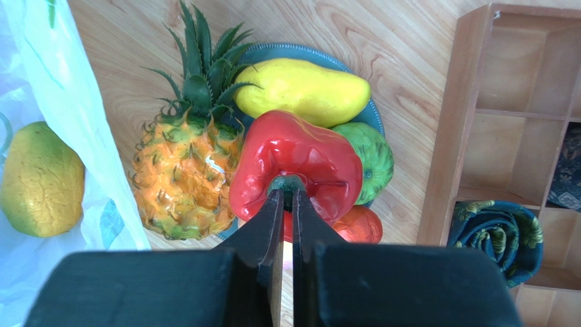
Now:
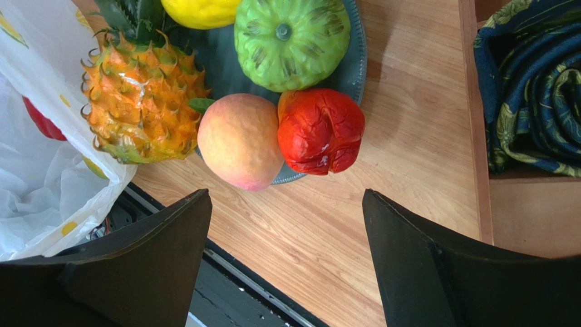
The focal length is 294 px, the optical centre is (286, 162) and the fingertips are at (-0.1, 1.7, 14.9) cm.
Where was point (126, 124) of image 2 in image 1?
[201, 207]
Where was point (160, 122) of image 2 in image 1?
[227, 207]
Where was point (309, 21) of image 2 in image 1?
[386, 174]
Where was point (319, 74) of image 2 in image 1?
[369, 201]
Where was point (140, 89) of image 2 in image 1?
[224, 177]
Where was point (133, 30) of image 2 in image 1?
[208, 109]
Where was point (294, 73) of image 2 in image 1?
[362, 200]
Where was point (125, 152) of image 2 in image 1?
[183, 231]
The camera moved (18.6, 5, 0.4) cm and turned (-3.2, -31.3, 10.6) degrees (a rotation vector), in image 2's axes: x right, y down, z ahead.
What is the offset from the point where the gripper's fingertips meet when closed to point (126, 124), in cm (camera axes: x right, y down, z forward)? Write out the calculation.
In image 1: (201, 207)
Lens distortion: small
With the camera's turn undone = (201, 207) rotated by (3.2, 31.3, -10.6) degrees = (373, 190)
Shift in x = 373 - 126 = 247 px
Pixels from centre = 373 - 286 = 87 px
Depth = (focal length * move right - pixels from centre * move ahead) / shift = (294 * 18.6 - 87 * 0.4) / 247 = (5468.4 - 34.8) / 247 = 5433.6 / 247 = 22.0 cm
Right of the camera = (x - centre x) * depth / focal length = (126 - 286) * 22.0 / 294 = -12.0 cm
Down from the camera = (y - centre y) * depth / focal length = (124 - 162) * 22.0 / 294 = -2.8 cm
From the fingertips = (right, down, depth) - fingertips = (-12.0, -2.8, 22.0) - (-0.1, 1.7, 14.9) = (-11.9, -4.5, 7.1) cm
If I closed now, would that point be between the fingertips? no
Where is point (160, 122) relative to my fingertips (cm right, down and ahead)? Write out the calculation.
In image 1: (227, 207)
Lens distortion: small
With the camera's turn undone = (227, 207) rotated by (3.2, 31.3, -10.6) degrees = (400, 187)
Shift in x = 400 - 160 = 240 px
Pixels from centre = 400 - 286 = 114 px
Depth = (focal length * move right - pixels from centre * move ahead) / shift = (294 * 18.6 - 114 * 0.4) / 240 = (5468.4 - 45.6) / 240 = 5422.8 / 240 = 22.6 cm
Right of the camera = (x - centre x) * depth / focal length = (160 - 286) * 22.6 / 294 = -9.7 cm
Down from the camera = (y - centre y) * depth / focal length = (122 - 162) * 22.6 / 294 = -3.1 cm
From the fingertips = (right, down, depth) - fingertips = (-9.7, -3.1, 22.6) - (-0.1, 1.7, 14.9) = (-9.6, -4.8, 7.7) cm
If I closed now, would that point be between the fingertips? no
